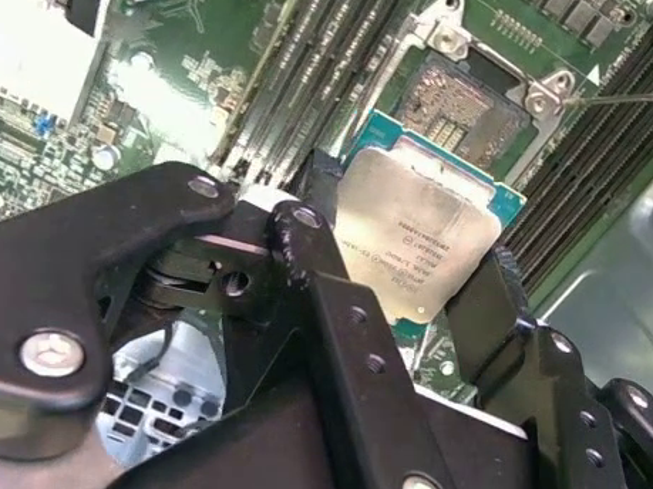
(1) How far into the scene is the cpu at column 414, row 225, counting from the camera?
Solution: 14.4 cm
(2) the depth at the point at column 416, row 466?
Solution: 6.6 cm
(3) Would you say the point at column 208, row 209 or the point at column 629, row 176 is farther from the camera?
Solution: the point at column 629, row 176
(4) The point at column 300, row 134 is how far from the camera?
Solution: 24.1 cm
